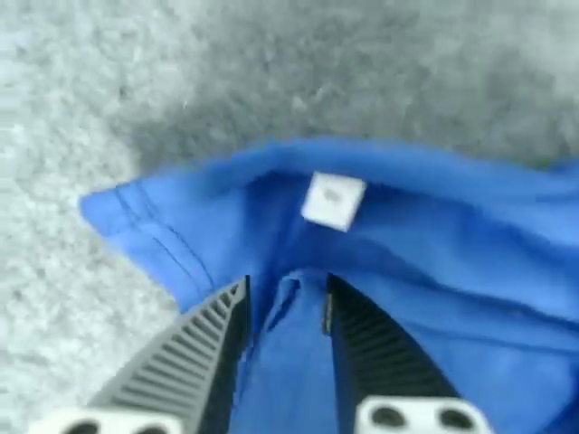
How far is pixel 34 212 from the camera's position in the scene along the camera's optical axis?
14.2cm

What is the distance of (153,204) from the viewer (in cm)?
13.7

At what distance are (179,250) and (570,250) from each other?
137 mm

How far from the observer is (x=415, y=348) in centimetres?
9.4

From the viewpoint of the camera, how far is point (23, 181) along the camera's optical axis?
13.7cm

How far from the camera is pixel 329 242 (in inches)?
5.54

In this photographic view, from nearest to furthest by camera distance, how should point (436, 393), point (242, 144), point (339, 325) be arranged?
point (436, 393) → point (339, 325) → point (242, 144)

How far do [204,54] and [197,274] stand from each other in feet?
0.23

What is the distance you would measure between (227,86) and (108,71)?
36mm

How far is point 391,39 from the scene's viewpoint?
0.12m

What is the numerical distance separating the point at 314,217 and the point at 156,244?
2.19 inches

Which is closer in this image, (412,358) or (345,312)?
(412,358)

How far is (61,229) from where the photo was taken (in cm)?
14.4

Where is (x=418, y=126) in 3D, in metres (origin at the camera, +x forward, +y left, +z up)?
(0.129, -0.041, 0.029)

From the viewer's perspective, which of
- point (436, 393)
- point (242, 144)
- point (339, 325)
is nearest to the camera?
point (436, 393)

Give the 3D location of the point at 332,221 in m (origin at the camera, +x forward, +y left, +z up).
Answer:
(0.137, -0.015, -0.001)

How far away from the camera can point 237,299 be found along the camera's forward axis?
0.380 feet

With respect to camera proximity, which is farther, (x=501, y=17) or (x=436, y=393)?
(x=501, y=17)

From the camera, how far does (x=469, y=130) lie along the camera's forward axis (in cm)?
12.9

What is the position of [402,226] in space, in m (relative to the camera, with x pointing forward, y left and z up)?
(0.140, -0.039, -0.003)

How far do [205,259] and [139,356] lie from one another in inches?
2.01

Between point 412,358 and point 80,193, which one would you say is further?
point 80,193
